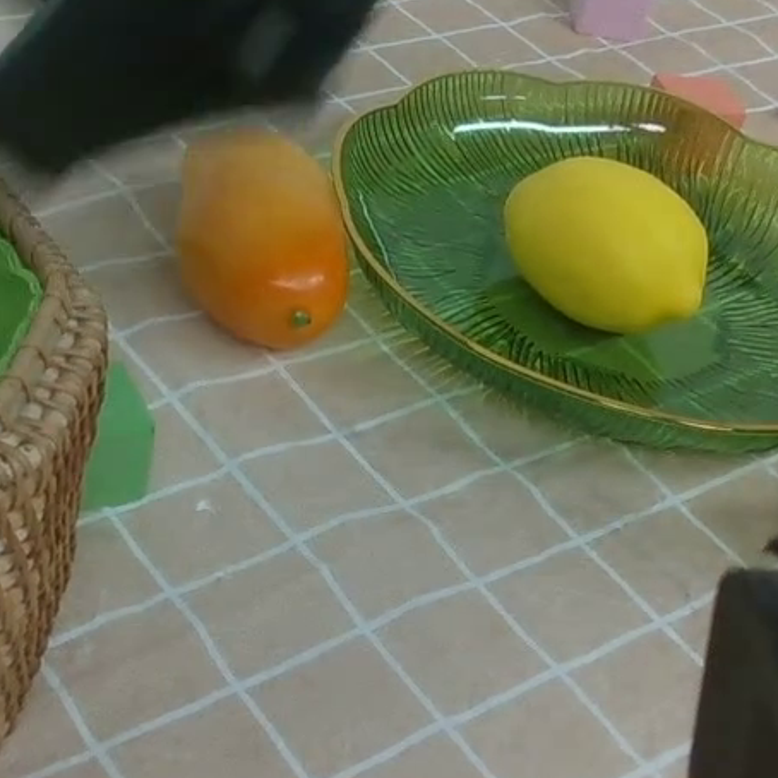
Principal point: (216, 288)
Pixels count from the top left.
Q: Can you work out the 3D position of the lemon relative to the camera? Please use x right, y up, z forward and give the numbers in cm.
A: (15.7, 1.7, 62.7)
